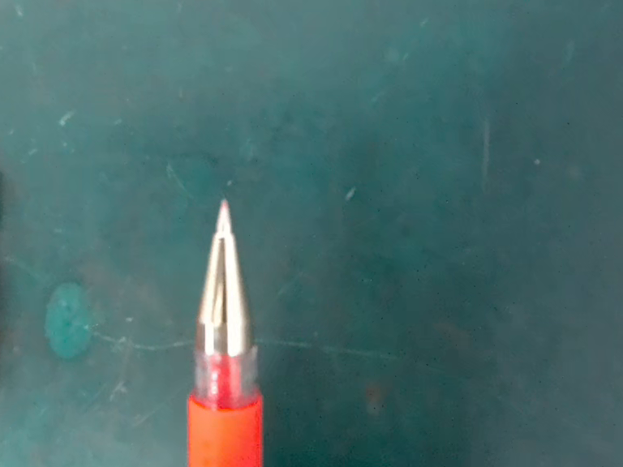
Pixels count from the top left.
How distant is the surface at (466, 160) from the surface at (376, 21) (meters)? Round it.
0.03

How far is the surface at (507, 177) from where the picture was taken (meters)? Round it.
0.11

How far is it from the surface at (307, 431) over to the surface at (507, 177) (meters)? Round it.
0.06

